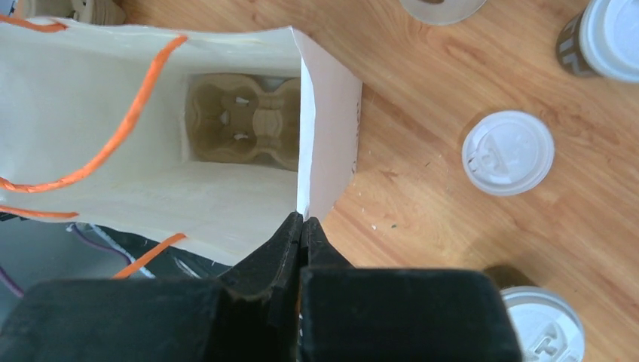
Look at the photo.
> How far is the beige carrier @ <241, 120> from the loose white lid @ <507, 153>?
322 millimetres
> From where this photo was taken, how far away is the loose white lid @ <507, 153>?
356 millimetres
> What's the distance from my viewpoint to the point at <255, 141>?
401 millimetres
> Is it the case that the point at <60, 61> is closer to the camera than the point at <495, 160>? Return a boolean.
True
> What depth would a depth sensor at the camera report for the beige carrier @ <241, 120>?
425 millimetres
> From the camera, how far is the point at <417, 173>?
393 millimetres
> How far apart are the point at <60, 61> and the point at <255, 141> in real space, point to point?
201 millimetres
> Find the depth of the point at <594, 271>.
365 millimetres
